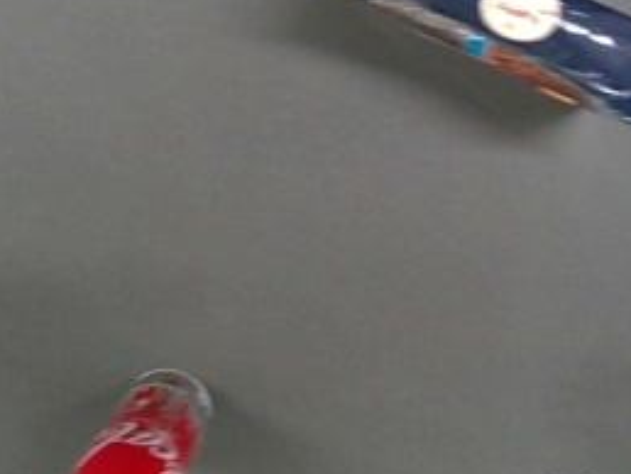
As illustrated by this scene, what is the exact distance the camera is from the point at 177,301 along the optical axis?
1.865ft

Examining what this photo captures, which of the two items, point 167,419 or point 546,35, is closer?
point 546,35

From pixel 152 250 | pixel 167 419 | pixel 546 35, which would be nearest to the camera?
pixel 546 35

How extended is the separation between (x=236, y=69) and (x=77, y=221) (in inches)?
5.16

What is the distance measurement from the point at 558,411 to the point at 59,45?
367 mm

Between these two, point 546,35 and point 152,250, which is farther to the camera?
point 152,250

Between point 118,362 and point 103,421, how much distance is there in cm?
3.9

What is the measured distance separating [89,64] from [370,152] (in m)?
0.171

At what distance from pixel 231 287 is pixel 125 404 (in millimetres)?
90

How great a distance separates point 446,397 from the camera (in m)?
0.574

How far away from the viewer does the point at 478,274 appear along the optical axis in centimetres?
55.9

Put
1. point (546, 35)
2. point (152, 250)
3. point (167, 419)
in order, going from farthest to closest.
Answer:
point (152, 250) > point (167, 419) > point (546, 35)

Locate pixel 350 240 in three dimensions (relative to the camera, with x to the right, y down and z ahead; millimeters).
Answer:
(21, 1, 558)

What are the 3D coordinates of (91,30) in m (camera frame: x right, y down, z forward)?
(-0.130, -0.120, 0.539)

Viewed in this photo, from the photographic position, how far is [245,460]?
0.586 meters

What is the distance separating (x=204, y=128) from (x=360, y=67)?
9.8cm

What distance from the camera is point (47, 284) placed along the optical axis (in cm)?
56.9

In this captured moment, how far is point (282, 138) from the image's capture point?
547 millimetres

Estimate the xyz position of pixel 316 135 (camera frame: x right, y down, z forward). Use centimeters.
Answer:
(0.1, -6.0, 54.6)

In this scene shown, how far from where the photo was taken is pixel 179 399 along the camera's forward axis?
550 millimetres

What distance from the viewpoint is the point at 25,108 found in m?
0.549

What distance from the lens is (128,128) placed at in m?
0.549
